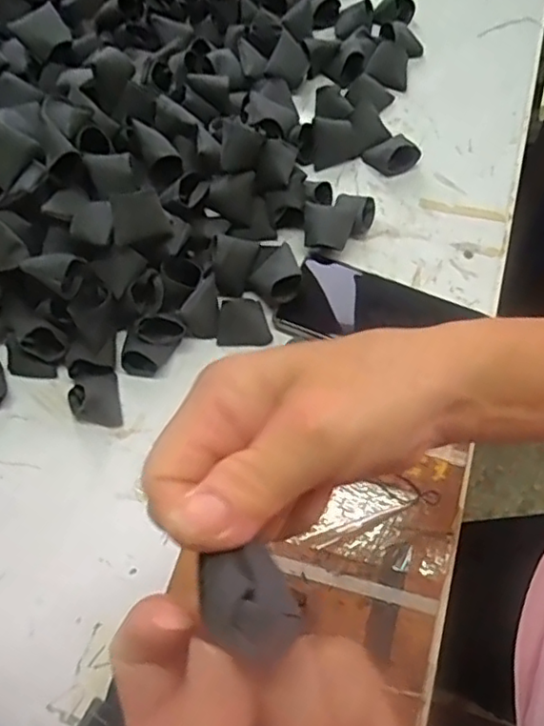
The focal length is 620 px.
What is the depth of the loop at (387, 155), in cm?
55.3
